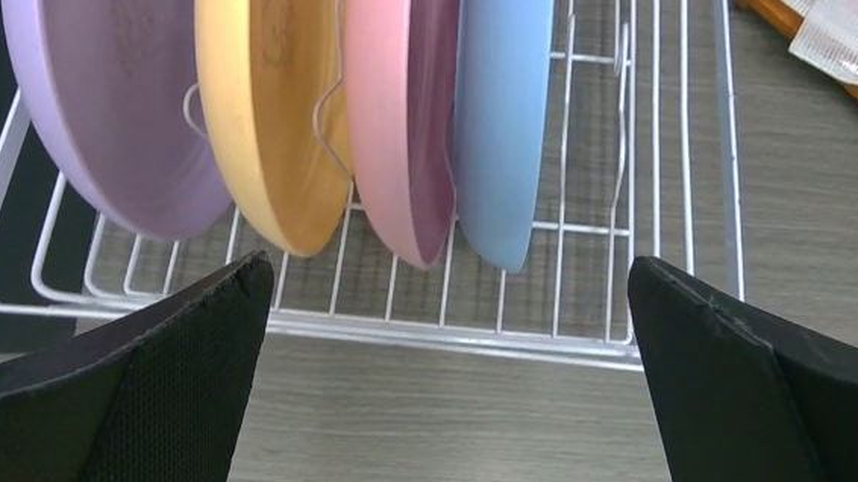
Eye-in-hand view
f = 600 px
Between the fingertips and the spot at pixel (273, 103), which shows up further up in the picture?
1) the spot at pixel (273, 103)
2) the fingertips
1
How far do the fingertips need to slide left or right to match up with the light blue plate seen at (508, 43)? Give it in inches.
right: 0.6 in
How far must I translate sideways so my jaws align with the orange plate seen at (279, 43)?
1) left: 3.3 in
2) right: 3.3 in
1
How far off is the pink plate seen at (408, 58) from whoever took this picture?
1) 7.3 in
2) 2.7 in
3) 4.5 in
1
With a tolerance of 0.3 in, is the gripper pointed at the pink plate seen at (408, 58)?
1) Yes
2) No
2
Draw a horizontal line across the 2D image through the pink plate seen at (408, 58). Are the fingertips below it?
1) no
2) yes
2
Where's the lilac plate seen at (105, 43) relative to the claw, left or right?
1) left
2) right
1
